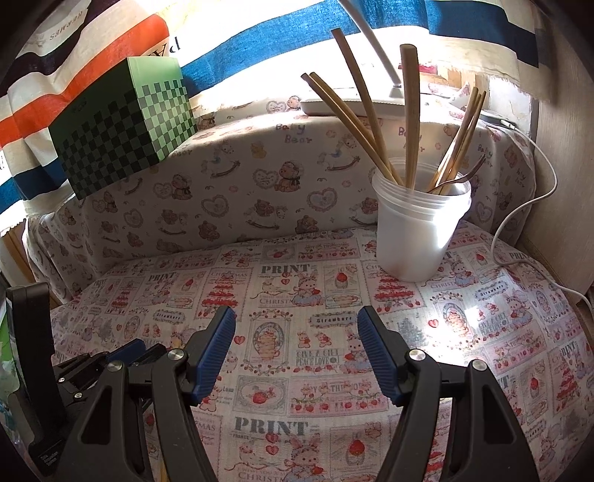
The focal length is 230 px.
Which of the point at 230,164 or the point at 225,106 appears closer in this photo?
the point at 230,164

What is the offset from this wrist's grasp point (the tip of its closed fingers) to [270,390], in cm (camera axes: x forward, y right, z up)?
(2.2, -2.2, -7.2)

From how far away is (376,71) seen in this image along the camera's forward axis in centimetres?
24.1

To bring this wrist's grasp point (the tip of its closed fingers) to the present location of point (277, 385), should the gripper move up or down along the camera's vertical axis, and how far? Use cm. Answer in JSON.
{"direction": "down", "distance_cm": 6.9}

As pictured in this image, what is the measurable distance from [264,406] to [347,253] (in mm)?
183

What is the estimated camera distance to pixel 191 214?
0.893ft

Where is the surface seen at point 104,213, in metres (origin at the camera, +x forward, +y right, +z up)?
(0.253, -0.294, 0.056)

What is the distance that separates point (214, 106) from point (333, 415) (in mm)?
393

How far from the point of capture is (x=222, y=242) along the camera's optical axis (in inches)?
12.00

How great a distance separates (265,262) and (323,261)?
0.067 metres

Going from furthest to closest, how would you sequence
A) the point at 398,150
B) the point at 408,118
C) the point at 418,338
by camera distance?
the point at 398,150, the point at 418,338, the point at 408,118

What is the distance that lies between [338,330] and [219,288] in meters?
0.132

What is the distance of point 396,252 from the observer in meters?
0.203

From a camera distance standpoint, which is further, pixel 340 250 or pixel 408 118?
pixel 340 250

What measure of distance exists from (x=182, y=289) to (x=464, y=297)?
0.311 metres

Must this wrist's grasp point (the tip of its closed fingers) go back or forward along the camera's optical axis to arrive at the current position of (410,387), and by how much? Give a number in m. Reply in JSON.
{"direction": "back", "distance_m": 0.068}

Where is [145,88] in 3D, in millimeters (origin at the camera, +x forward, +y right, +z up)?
(153, -160, 170)

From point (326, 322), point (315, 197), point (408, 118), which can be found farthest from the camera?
point (315, 197)

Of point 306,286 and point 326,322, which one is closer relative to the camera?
point 326,322

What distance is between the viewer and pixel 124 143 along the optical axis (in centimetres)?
17.5

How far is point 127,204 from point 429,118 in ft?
1.313

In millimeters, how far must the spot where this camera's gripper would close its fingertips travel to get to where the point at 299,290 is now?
97

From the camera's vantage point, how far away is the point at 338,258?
0.254m

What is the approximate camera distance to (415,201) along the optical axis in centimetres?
15.4

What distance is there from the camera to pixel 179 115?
234 mm

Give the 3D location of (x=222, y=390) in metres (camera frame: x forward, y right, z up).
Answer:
(0.152, -0.060, -0.113)

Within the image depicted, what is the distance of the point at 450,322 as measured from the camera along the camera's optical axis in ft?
0.546
